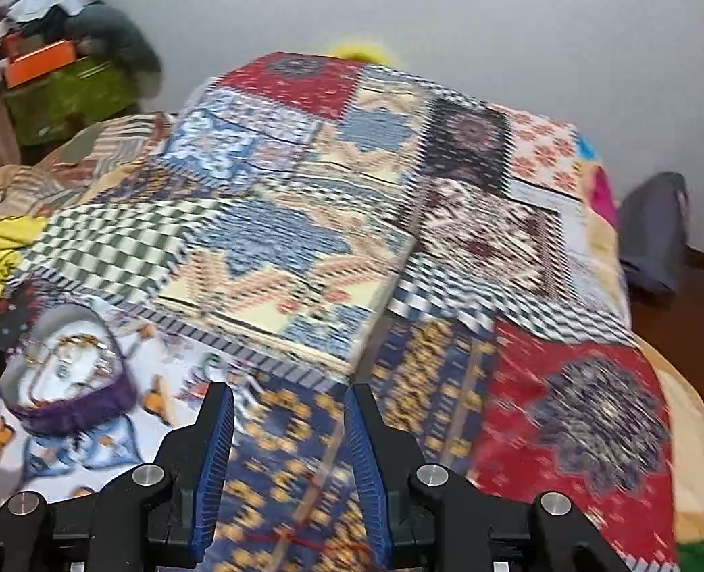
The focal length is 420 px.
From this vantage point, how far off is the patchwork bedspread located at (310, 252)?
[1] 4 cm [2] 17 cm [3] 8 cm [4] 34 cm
[4] 34 cm
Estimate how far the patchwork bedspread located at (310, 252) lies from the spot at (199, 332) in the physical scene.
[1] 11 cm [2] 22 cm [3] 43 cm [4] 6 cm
[1] 11 cm
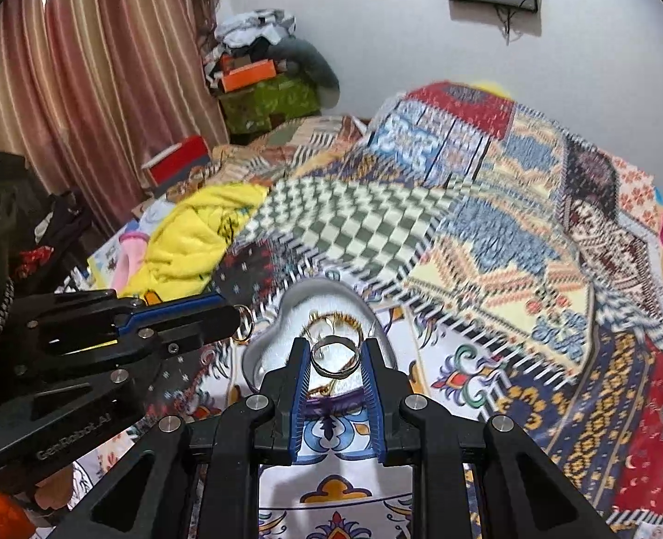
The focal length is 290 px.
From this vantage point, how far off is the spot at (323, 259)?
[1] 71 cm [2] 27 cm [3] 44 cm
[2] 27 cm
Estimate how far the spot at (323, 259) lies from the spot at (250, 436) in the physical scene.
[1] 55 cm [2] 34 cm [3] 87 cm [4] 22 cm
[4] 22 cm
